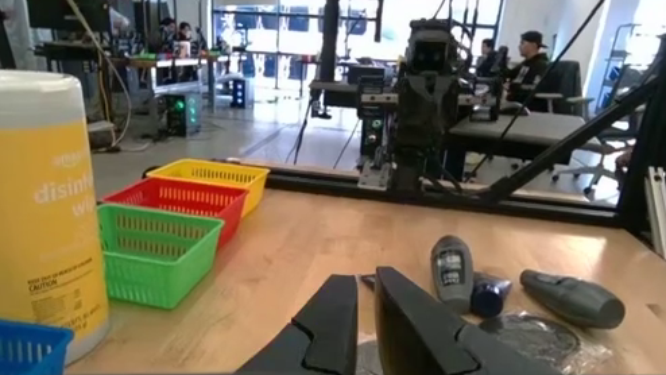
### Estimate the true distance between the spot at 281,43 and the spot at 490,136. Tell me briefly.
They're about 365.1 cm apart.

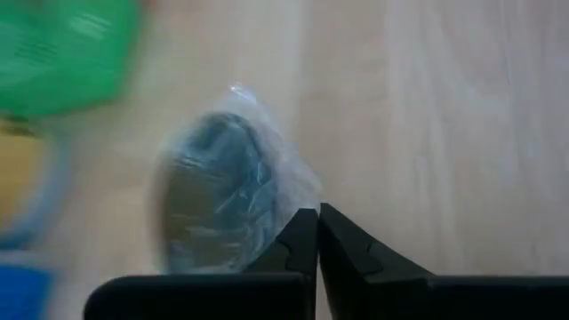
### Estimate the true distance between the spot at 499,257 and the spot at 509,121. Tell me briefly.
They're about 5.2 cm apart.

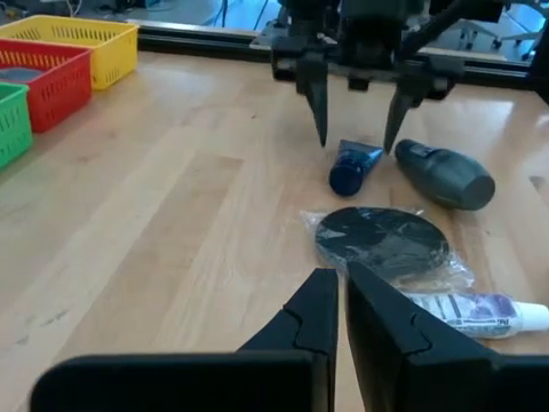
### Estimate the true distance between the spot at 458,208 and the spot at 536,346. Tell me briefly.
They're about 11.7 cm apart.

